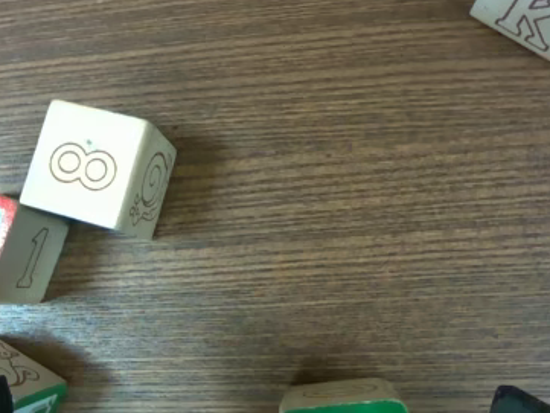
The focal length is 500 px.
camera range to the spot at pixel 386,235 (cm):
15.2
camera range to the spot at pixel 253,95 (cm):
16.4
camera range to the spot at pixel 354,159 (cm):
15.7
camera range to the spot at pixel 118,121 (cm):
13.3
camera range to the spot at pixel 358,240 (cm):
15.2
